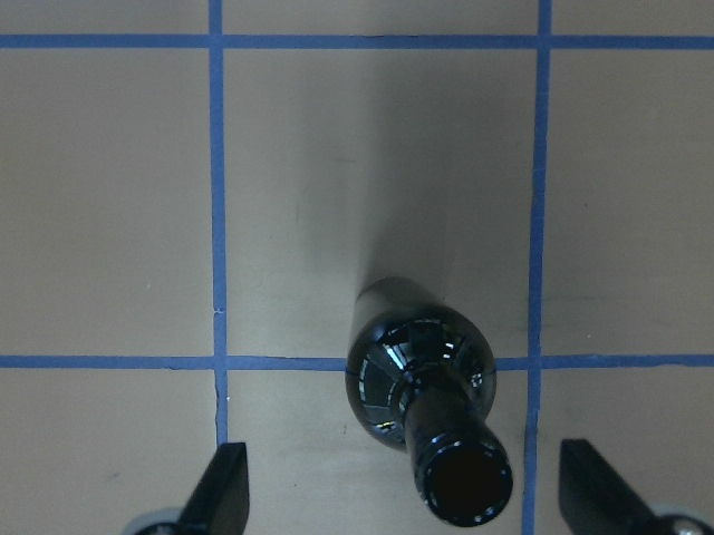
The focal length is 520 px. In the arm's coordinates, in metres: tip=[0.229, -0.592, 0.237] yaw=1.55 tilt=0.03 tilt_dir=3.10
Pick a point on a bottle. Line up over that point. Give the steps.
Bottle: at (420, 373)
Spot straight below the gripper: (398, 442)
Gap right in the picture ≈ 0.013 m
Gap up in the picture ≈ 0.008 m
Picture right, in the arm's axes = (cos(yaw), sin(yaw)) = (cos(1.55), sin(1.55)) = (0.021, 1.000)
Picture up, in the arm's axes = (-sin(yaw), cos(yaw)) = (-1.000, 0.021)
Move = gap right × picture right + gap up × picture up = 0.013 × (0.021, 1.000) + 0.008 × (-1.000, 0.021) = (-0.008, 0.013) m
Target = tip + move = (0.229, -0.592) + (-0.008, 0.013) = (0.221, -0.579) m
Distance to move = √((-0.008)² + 0.013²) = 0.015 m
Already lined up (within 0.02 m)? 0.015 < 0.02, so yes
